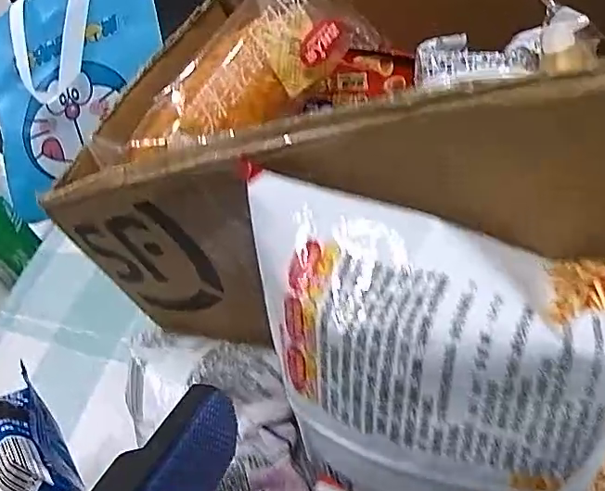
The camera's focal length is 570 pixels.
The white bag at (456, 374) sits 10.8 centimeters from the camera.
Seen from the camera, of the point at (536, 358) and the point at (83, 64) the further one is the point at (83, 64).
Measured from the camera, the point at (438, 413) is 11.2 centimeters away.
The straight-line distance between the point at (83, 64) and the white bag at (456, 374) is 68.2 centimeters.
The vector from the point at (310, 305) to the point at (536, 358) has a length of 4.9 centimeters.
